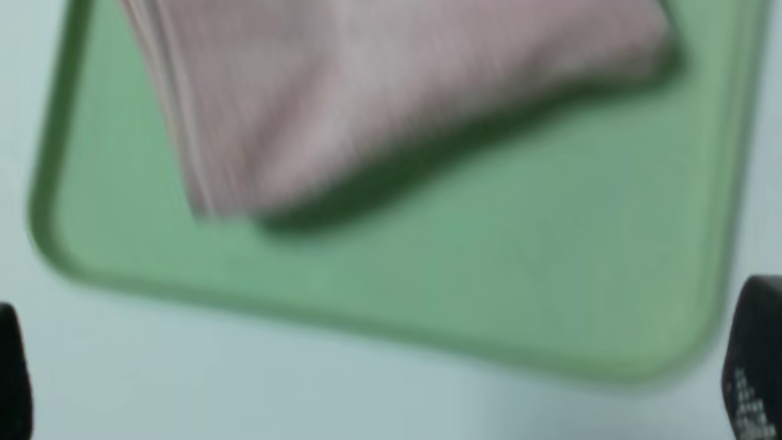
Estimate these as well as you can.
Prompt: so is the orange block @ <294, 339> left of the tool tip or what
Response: I'd need a view that shows the orange block, and this one doesn't.

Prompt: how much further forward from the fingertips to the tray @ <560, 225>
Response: 16.4 cm

